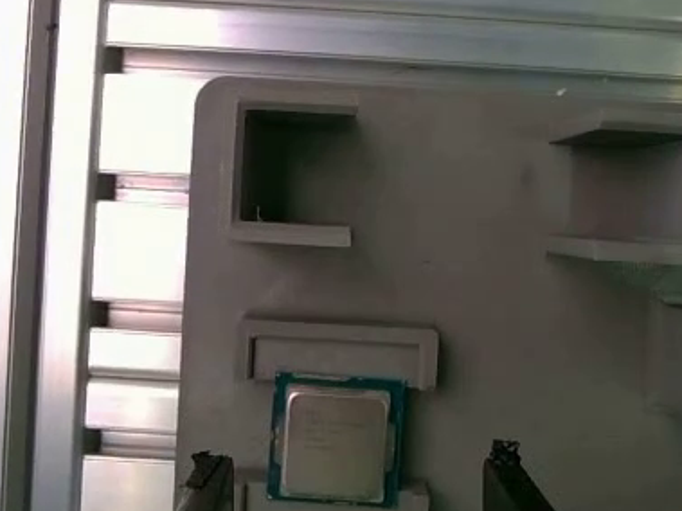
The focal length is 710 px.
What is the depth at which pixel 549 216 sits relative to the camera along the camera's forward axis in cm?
21.8

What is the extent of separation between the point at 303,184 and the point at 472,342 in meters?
0.070

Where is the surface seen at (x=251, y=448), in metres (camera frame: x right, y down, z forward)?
(-0.027, 0.058, 0.220)

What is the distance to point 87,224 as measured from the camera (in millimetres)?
221

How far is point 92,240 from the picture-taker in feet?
0.729

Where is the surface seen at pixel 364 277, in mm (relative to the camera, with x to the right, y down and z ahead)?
(7, 7, 218)

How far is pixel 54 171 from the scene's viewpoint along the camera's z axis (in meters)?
0.219

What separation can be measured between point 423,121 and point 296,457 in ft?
0.346

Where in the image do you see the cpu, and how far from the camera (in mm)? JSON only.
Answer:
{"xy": [335, 441], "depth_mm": 206}

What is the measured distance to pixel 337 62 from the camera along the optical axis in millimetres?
219

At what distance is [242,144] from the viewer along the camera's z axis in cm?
17.5

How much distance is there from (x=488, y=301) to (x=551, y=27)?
8.8 cm

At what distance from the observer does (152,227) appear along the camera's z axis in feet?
0.727

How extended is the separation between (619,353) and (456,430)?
5.5 cm

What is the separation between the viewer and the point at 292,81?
0.215m
